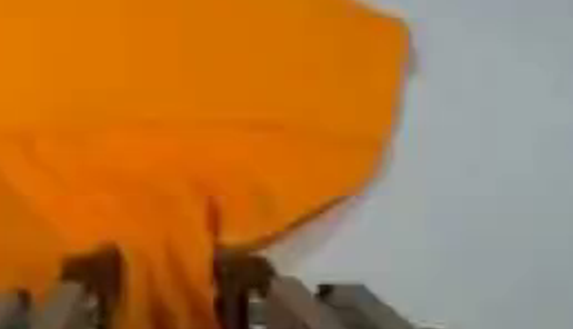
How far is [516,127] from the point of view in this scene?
11.42 inches

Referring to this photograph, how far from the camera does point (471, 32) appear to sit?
1.126 feet

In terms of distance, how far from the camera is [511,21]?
0.356 m

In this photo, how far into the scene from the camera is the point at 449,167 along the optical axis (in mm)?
265
